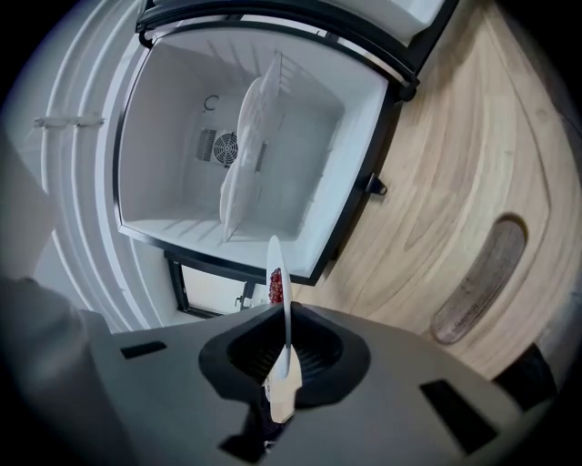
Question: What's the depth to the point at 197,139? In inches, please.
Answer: 11.8 inches

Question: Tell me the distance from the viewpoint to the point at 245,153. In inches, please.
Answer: 8.0 inches

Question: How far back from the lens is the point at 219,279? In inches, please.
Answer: 50.3 inches

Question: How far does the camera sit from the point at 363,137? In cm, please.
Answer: 17.3 centimeters

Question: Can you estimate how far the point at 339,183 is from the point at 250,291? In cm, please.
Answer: 137.7 centimeters

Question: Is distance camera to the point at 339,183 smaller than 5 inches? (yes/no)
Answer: no

